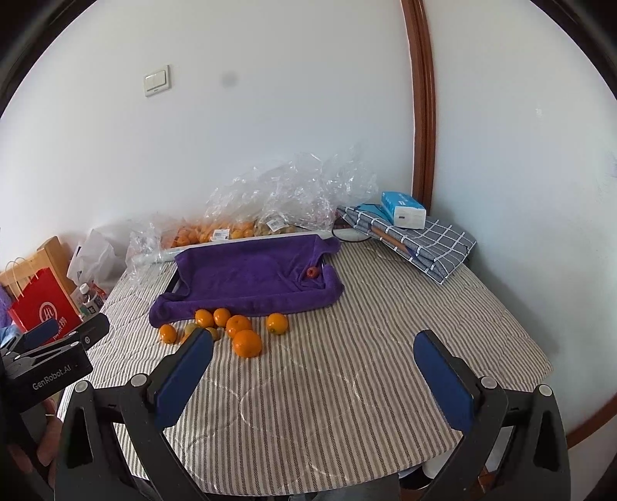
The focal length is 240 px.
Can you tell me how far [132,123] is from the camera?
0.474 meters

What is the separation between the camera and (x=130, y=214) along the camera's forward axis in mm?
617

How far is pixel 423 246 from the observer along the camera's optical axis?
1.516 ft

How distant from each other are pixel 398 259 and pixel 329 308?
220mm

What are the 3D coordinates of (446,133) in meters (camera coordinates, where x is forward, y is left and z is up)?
(0.551, -0.399, 0.386)

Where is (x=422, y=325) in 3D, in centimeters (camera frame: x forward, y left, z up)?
(35.6, -18.3, -10.5)

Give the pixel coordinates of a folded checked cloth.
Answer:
(424, 243)

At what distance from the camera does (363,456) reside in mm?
199

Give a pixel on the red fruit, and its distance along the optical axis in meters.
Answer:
(311, 273), 0.465 meters

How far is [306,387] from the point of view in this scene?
0.286 meters

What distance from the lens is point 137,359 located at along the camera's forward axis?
30.8cm

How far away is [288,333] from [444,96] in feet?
2.475

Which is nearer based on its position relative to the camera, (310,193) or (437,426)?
(437,426)

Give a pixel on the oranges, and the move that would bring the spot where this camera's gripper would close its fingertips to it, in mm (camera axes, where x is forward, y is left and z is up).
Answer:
(247, 343), offset (188, 94, -80)

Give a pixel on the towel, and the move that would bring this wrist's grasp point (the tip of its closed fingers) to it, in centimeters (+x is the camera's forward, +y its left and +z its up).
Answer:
(247, 276), offset (36.0, 13.9, 0.7)

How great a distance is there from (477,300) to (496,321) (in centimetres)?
6.3

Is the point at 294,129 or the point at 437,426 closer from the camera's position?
the point at 437,426

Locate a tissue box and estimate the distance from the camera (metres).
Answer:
[403,210], 0.549 metres

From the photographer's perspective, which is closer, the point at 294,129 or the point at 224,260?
the point at 224,260

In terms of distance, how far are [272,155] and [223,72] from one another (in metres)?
0.303

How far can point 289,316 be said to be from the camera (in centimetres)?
39.9

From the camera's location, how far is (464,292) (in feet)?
1.351
